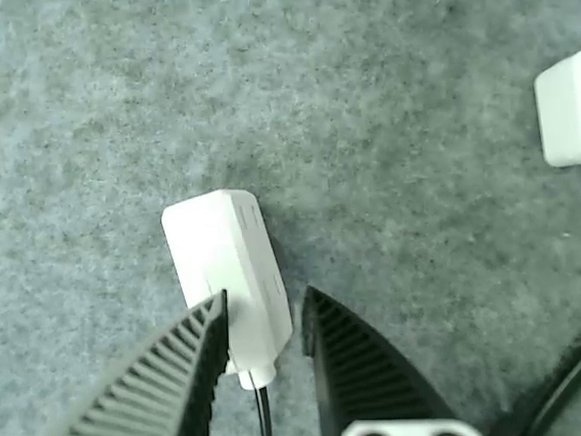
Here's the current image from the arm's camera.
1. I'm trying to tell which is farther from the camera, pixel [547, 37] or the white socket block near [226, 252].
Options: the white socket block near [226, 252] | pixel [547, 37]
pixel [547, 37]
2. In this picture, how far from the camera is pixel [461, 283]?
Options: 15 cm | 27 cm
15 cm
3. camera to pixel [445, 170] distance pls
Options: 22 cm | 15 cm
15 cm
